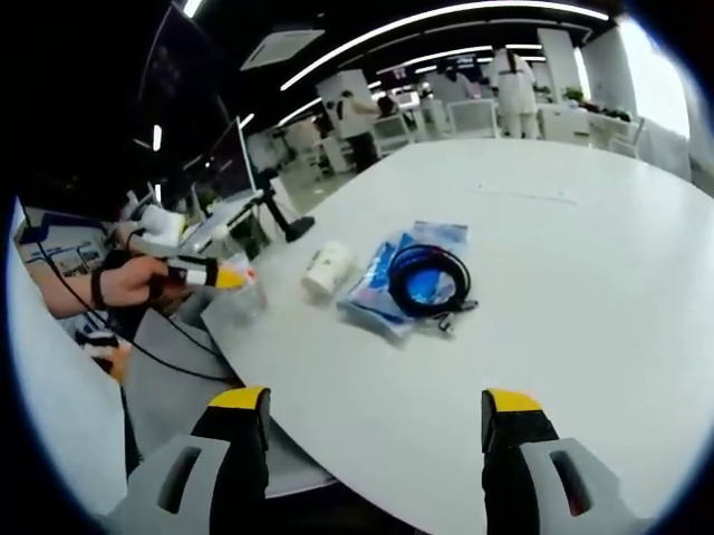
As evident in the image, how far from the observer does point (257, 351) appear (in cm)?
33.7

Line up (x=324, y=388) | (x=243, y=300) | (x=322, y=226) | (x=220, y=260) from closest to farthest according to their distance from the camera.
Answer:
1. (x=324, y=388)
2. (x=220, y=260)
3. (x=243, y=300)
4. (x=322, y=226)

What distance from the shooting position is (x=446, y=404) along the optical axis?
0.195 metres

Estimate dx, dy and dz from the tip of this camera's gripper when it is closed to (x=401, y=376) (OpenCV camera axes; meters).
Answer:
(0.022, 0.048, 0.108)

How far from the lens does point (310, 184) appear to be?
420.9 cm

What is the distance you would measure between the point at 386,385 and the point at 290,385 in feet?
0.419

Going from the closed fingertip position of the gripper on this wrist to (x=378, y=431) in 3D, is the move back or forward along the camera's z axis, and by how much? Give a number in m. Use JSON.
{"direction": "forward", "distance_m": 0.068}

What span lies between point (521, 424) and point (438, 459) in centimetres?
13.9

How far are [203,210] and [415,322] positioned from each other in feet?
4.849

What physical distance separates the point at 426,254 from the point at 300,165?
199.41 inches

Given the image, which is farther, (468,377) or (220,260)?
(220,260)

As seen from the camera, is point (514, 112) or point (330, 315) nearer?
point (330, 315)

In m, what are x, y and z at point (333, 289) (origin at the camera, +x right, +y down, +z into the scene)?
(-0.056, 0.015, 0.356)

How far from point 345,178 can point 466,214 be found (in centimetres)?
363.1

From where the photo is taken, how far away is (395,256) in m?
0.327

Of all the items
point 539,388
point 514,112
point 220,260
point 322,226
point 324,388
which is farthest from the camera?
point 514,112

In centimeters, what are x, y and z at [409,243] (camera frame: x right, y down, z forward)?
(5.9, -5.2, 34.0)

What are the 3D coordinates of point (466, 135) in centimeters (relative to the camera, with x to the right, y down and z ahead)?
(84.4, -125.4, 165.0)

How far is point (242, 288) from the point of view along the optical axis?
1.143 feet

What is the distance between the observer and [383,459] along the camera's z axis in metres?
0.172

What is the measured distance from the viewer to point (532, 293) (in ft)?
0.800

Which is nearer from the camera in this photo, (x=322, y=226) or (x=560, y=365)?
(x=560, y=365)

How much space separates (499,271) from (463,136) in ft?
6.448

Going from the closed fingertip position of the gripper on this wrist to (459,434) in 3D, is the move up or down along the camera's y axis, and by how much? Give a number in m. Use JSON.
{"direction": "down", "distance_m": 0.084}

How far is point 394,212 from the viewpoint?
0.520 meters

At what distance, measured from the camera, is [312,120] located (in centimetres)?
408.8

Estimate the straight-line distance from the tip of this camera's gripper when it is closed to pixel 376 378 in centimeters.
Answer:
12.7
